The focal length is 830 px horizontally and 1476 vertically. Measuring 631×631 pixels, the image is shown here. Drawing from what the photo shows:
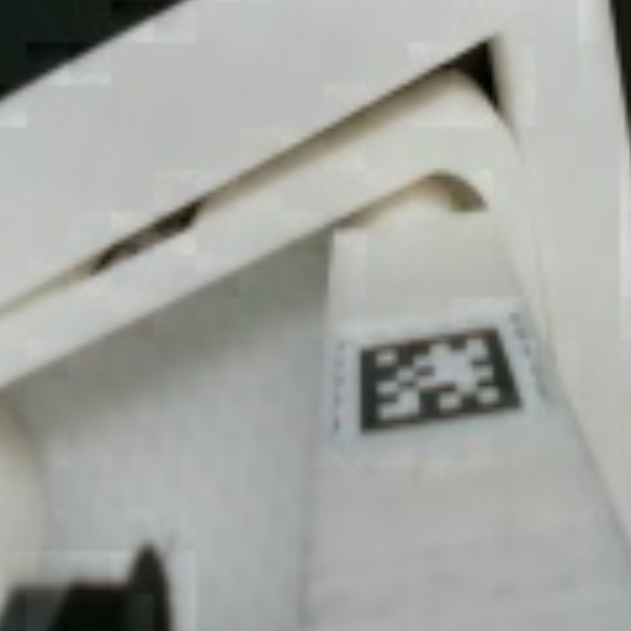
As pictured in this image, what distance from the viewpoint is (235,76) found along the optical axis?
0.519 ft

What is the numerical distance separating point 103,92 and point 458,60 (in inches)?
2.66

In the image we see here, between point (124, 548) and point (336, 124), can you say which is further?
point (124, 548)

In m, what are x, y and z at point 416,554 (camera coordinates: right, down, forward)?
(0.010, 0.013, 0.081)

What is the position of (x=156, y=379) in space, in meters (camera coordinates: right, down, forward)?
(-0.035, 0.008, 0.196)

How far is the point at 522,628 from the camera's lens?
71 millimetres

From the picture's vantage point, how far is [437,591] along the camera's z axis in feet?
0.252

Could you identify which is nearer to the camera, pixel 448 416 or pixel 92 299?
pixel 448 416

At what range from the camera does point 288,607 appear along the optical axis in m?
0.201

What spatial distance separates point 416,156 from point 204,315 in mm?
59

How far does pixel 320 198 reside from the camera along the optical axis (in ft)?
0.525

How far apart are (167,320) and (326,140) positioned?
0.170 ft

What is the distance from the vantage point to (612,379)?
0.161 metres

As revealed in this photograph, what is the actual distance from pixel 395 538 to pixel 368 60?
0.082 m

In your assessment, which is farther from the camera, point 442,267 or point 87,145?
point 87,145

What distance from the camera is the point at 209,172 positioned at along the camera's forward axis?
161mm

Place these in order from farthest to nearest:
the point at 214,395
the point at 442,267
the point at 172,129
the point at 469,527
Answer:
1. the point at 214,395
2. the point at 172,129
3. the point at 442,267
4. the point at 469,527

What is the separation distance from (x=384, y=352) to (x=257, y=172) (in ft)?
0.175

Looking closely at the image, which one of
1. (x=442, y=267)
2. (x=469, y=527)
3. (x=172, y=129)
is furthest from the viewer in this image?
(x=172, y=129)

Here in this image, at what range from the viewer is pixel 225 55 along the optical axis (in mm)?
158

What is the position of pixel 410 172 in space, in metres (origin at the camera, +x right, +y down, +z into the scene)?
(0.018, -0.015, 0.158)

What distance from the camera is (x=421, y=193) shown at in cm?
16.3

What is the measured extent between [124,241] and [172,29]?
26 millimetres
